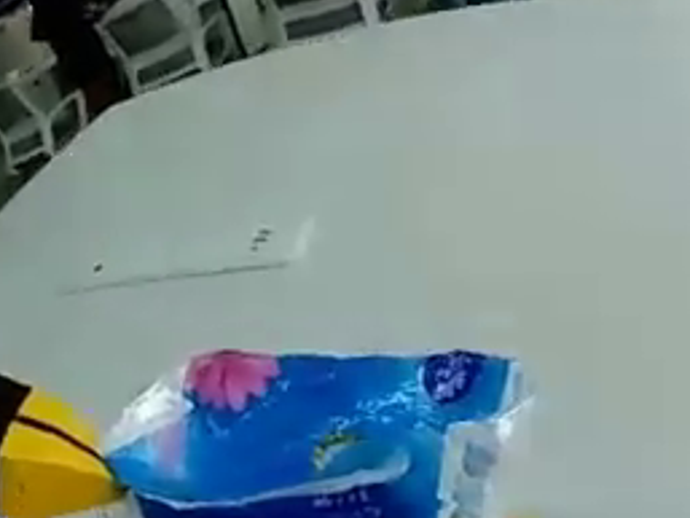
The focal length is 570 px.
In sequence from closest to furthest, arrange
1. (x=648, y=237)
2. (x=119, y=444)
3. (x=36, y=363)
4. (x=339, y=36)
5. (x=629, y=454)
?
(x=119, y=444), (x=629, y=454), (x=648, y=237), (x=36, y=363), (x=339, y=36)

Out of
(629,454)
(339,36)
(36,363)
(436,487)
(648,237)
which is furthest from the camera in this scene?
(339,36)

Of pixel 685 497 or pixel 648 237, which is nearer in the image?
pixel 685 497

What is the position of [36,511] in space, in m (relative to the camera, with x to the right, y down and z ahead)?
(-0.103, 0.075, 0.149)

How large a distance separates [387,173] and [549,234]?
166mm

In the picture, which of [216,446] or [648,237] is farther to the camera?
[648,237]

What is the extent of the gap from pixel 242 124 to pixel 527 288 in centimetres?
48.4

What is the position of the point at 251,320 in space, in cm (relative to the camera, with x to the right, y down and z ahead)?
(-6.3, 4.0, 37.1)

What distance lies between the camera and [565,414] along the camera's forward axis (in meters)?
0.234

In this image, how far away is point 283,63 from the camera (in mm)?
877

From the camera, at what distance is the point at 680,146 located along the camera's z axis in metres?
0.362

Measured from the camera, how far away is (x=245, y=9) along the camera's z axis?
3710 millimetres

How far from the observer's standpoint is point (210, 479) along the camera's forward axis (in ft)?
0.530

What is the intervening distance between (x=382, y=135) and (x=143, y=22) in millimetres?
2621

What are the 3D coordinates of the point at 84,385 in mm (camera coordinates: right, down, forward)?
(-201, 88, 388)

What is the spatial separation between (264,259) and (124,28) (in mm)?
2761

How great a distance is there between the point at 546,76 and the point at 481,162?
173 millimetres

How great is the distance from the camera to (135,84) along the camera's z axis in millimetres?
2866

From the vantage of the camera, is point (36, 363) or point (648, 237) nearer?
point (648, 237)

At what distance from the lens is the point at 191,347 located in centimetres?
37.2

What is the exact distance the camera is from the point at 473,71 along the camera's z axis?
0.587 metres

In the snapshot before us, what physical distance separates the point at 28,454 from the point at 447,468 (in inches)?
5.06

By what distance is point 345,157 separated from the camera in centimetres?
51.4
